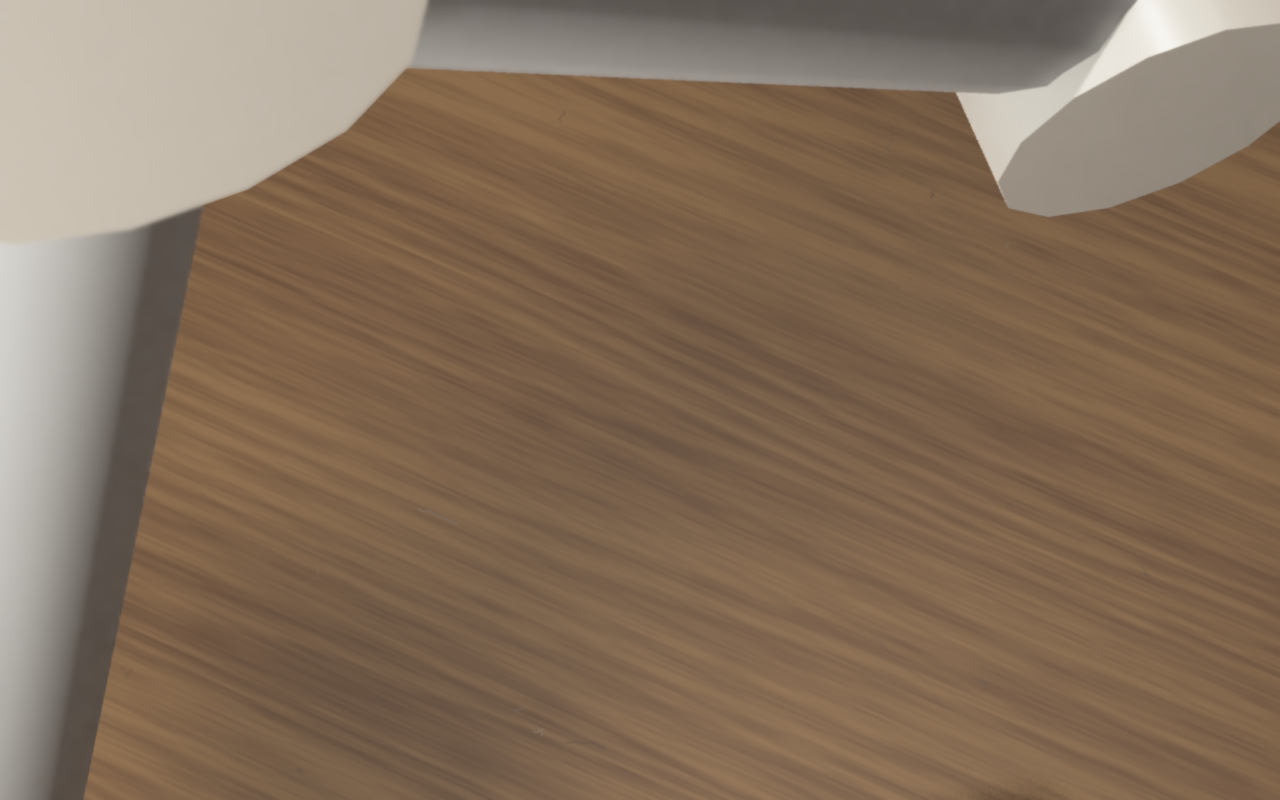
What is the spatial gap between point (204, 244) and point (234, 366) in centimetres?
3.6

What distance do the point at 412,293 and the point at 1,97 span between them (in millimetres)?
601

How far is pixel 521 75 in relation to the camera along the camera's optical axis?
93.5 centimetres

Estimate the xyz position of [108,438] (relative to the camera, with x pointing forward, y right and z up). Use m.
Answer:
(0.415, -0.063, -0.005)

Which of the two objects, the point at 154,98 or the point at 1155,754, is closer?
the point at 154,98

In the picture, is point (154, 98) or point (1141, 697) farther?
point (1141, 697)

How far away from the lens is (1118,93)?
511 millimetres

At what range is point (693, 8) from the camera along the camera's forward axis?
0.404 meters

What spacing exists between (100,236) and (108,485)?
71 mm

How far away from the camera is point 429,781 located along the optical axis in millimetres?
865

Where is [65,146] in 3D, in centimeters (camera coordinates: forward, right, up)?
(32.4, -5.3, 2.3)

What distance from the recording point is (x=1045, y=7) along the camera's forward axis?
48.2 centimetres

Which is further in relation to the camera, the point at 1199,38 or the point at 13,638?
the point at 1199,38

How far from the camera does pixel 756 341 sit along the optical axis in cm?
90.7

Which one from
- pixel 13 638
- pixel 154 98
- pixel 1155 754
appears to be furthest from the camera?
pixel 1155 754

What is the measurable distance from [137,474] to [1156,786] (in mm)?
472

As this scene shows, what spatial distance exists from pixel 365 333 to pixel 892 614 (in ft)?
0.509

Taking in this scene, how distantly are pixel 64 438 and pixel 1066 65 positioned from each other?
0.169 meters

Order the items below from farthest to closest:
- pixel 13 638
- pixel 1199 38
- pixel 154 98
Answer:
pixel 1199 38
pixel 13 638
pixel 154 98

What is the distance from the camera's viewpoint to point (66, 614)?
462 millimetres

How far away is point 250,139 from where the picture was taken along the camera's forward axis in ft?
1.105

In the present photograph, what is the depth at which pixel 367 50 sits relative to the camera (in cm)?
32.9

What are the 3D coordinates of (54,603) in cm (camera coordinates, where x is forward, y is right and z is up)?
(45.6, -7.6, -2.6)
